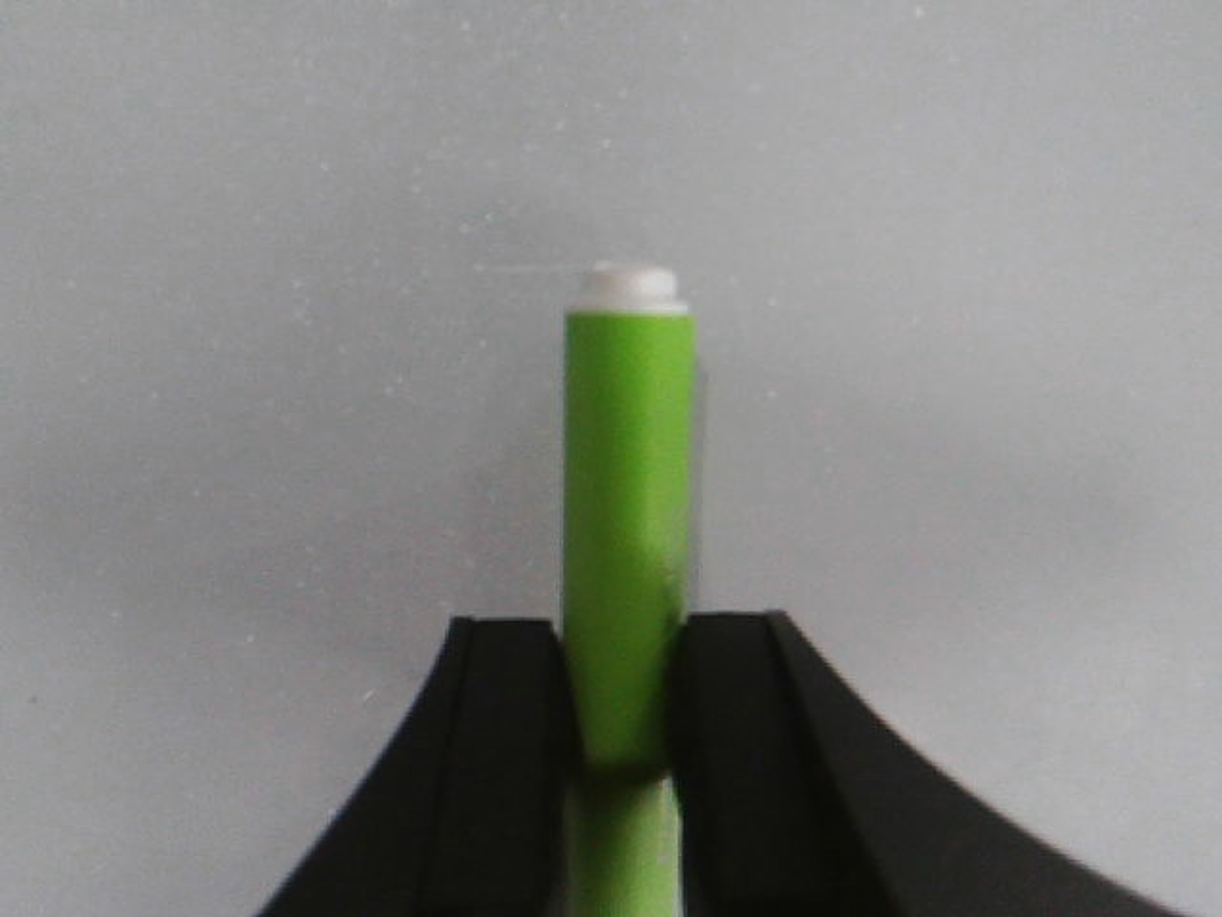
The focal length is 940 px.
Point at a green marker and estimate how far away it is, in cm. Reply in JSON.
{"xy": [631, 516], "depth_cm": 10.0}
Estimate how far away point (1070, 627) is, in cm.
12.5
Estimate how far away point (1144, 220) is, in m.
0.12
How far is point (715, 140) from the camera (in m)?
0.12
